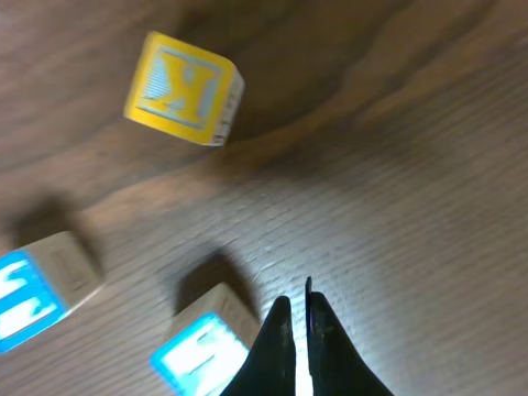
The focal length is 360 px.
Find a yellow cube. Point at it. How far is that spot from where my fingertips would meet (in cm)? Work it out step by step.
Where the fingertips would meet: at (289, 327), depth ~ 9.5 cm
Yellow cube: at (187, 88), depth ~ 12.2 cm
Forward = object depth - fingertip depth = 12.2 - 9.5 = 2.7 cm
Right of the fingertips ~ -3.5 cm
Down from the fingertips ~ -7.2 cm
Distance = sqrt(forward**2 + right**2 + down**2) = sqrt(2.7**2 + (-3.5)**2 + (-7.2)**2) = 8.4 cm
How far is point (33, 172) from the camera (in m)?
0.155
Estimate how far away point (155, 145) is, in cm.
15.5
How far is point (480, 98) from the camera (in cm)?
15.5
